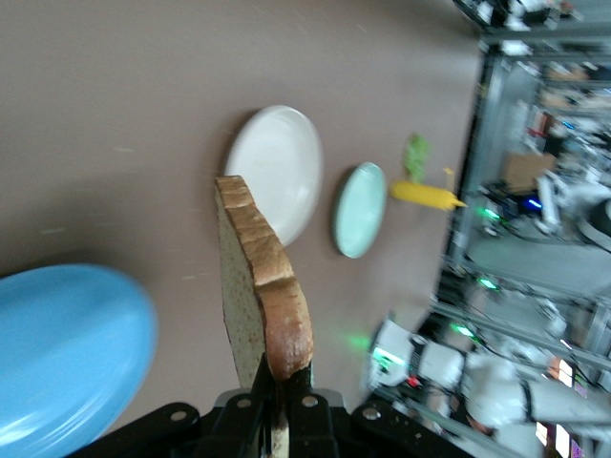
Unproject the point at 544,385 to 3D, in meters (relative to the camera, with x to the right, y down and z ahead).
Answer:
(0.652, 0.423, 1.013)

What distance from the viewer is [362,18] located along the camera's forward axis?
2.108 feet

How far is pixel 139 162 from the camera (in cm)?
36.3

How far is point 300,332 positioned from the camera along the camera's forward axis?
0.127m

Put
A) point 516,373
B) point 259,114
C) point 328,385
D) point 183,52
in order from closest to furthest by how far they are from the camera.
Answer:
point 183,52 < point 259,114 < point 328,385 < point 516,373

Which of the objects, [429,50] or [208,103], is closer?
[208,103]

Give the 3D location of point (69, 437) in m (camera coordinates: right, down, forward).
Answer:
(-0.233, 0.199, 0.356)

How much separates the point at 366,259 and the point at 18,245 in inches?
29.66

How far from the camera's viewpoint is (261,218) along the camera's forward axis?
0.553 feet

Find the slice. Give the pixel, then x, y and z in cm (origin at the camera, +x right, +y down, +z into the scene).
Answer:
[258, 286], at (-1.8, 1.9, 13.2)

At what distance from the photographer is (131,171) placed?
358 millimetres

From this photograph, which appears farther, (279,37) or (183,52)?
(279,37)

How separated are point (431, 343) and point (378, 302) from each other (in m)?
0.221

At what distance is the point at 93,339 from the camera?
1.180ft

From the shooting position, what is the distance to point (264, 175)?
0.501 meters

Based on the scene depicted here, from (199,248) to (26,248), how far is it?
0.604 ft

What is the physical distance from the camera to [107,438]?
0.099 m

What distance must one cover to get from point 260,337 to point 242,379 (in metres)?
0.071
